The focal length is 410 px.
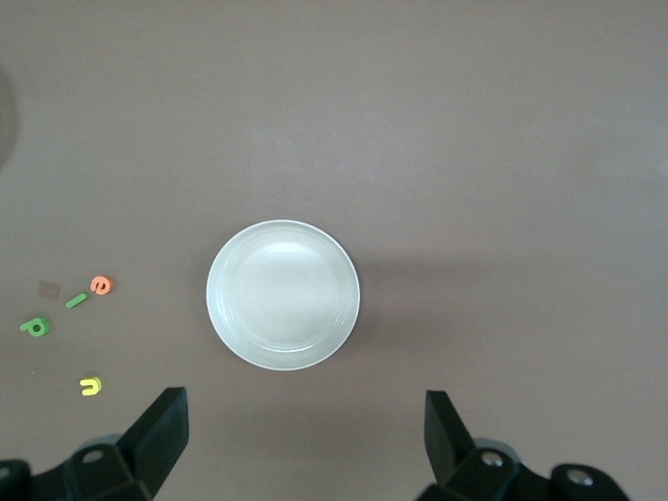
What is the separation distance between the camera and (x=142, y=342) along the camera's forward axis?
55.7cm

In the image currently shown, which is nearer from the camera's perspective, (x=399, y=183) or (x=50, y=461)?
(x=399, y=183)

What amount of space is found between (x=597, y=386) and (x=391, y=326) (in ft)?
0.972

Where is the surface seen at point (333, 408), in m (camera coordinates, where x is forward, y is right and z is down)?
(0.562, -0.004, 0.218)

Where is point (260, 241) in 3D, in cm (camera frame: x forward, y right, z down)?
(53.0, -10.0, -1.4)

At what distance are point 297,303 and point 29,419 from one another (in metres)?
0.425

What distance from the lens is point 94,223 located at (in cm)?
53.8

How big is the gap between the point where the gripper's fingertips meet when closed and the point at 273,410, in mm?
439

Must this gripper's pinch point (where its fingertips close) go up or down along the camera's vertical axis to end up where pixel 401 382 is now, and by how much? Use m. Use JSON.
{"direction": "down", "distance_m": 0.120}

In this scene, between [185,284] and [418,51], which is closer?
[418,51]

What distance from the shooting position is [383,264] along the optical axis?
1.763 ft

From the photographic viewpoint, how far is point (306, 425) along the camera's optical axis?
56.5cm

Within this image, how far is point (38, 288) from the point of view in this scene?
1.805 feet

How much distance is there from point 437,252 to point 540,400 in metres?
0.253

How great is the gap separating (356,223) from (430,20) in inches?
10.62

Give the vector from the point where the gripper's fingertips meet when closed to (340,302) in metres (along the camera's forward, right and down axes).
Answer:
(0.373, 0.016, 0.007)

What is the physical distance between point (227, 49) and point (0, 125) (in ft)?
1.034

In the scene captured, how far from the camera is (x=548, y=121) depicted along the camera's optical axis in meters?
0.511

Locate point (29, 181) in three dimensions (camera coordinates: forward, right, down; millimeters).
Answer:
(532, -409, -95)

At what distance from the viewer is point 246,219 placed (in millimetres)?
534

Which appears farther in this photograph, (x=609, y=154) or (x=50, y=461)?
(x=50, y=461)

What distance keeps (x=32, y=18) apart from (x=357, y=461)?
0.726 meters

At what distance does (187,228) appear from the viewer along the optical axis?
537 mm

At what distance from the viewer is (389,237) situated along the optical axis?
533 millimetres

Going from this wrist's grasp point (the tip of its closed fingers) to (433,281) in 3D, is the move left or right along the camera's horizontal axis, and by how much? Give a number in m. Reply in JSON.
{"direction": "right", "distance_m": 0.140}
